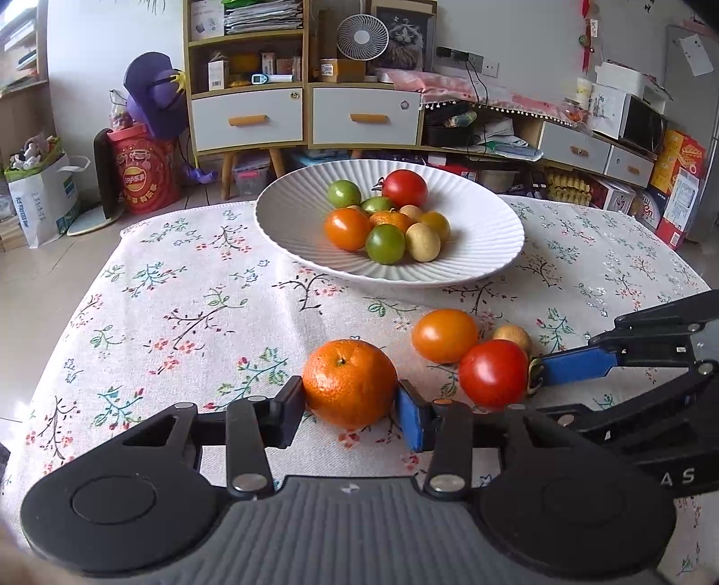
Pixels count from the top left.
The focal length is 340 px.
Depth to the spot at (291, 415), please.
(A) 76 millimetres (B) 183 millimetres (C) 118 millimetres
C

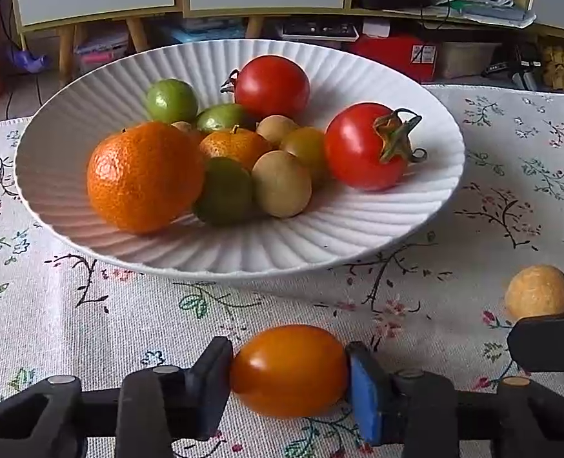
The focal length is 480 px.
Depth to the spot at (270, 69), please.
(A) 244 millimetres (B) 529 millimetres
A

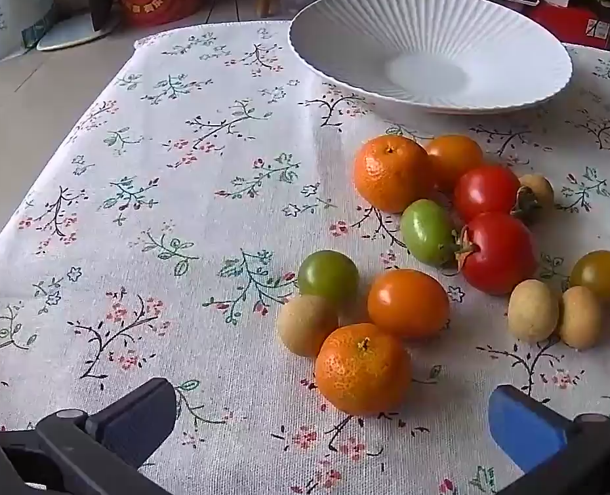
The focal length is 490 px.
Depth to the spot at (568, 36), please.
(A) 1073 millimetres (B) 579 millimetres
A

